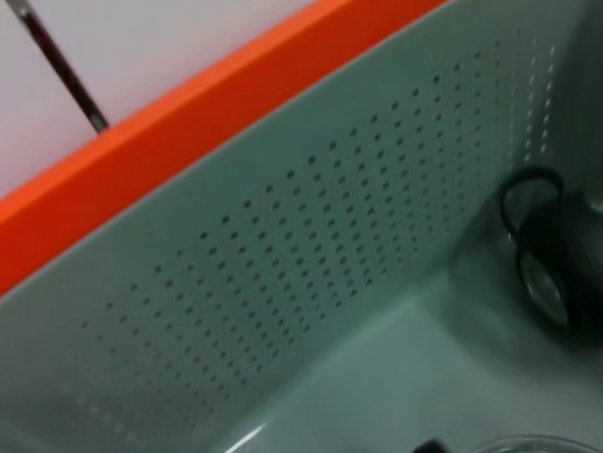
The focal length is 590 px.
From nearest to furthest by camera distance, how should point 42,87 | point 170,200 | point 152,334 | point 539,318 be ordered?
point 42,87 → point 170,200 → point 152,334 → point 539,318

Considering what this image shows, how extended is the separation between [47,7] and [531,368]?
0.262 metres

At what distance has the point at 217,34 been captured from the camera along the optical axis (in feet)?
0.617

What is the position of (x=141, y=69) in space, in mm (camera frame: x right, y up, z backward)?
(-48, 48, -181)

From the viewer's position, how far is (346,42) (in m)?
0.199

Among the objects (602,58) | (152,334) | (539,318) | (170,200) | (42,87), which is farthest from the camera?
(539,318)

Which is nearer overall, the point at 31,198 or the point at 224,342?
the point at 31,198

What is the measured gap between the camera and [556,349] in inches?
11.87

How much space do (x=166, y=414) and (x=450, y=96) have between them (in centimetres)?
18.6

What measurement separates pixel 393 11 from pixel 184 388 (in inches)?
7.04

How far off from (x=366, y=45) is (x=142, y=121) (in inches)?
3.17

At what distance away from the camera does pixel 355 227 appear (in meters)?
0.269

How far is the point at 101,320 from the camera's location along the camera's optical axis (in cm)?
21.0

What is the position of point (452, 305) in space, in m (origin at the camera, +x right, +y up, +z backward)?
(0.083, -0.044, -0.331)

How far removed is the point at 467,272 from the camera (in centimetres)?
34.1

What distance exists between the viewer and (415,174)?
0.270 meters

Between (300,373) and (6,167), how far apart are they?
0.196 m

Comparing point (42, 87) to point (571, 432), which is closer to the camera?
point (42, 87)

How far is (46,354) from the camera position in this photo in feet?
0.671

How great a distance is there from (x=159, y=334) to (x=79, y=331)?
0.111 feet

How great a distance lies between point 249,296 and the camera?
0.833ft

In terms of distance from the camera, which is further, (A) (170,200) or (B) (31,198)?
(A) (170,200)

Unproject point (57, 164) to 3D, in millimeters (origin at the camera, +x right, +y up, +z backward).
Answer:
(-72, 18, -177)
